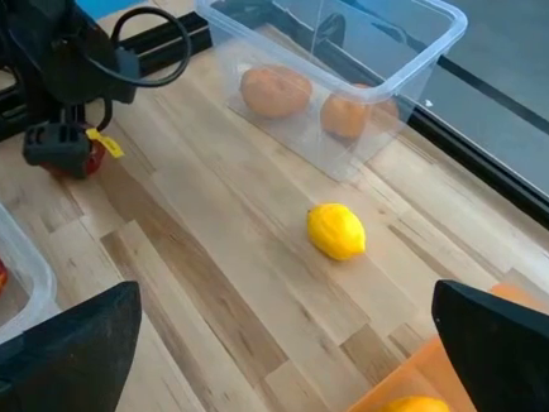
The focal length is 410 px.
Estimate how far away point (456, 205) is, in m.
0.48
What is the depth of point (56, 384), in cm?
6.8
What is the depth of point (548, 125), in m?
1.76
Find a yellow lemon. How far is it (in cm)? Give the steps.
Location: (334, 225)
Edges: (308, 231), (363, 231)
Apparent size = 363 − 308 = 55 px
Real size ≈ 5.7 cm
Distance from the camera = focal length × real size ÷ apparent size = 410 × 5.7 ÷ 55 = 42.5 cm
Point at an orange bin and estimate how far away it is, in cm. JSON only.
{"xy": [424, 377], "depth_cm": 37.4}
